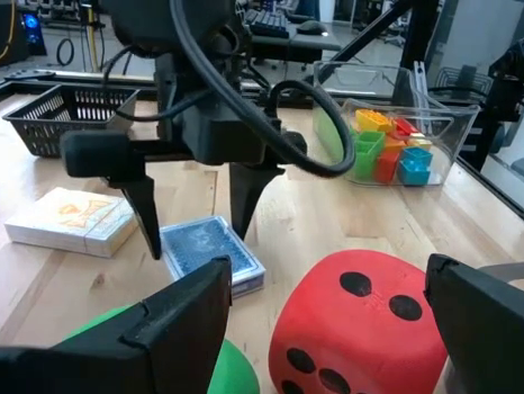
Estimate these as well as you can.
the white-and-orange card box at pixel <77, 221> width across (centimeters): 10
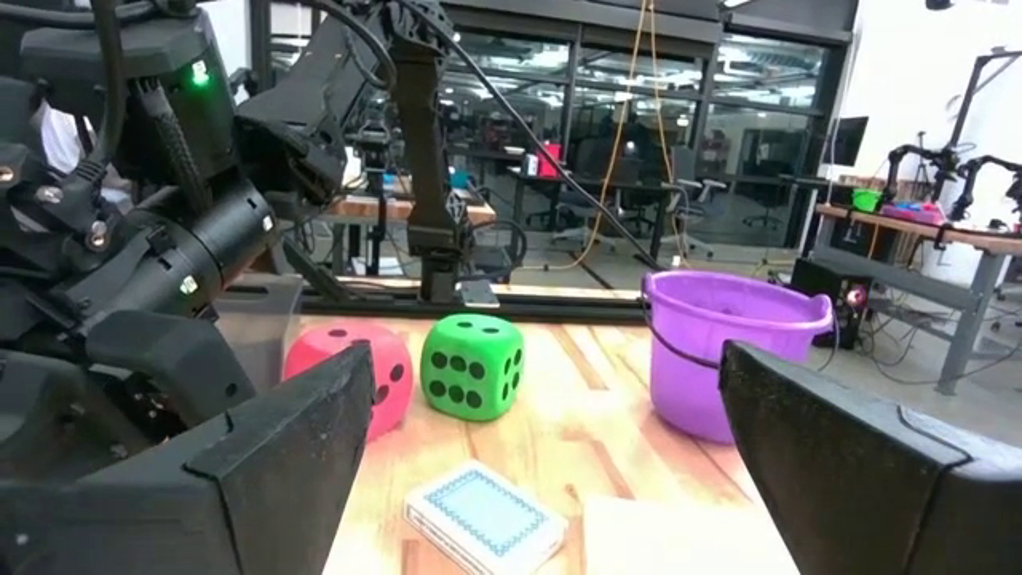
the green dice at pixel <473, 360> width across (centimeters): 10
